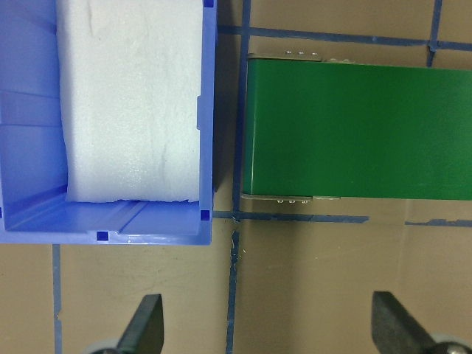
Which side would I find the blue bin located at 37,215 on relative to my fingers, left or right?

left

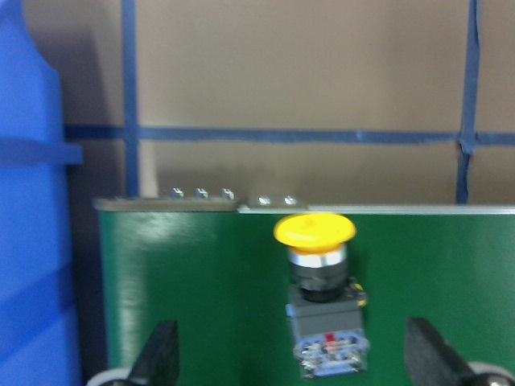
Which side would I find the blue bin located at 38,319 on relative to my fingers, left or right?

left

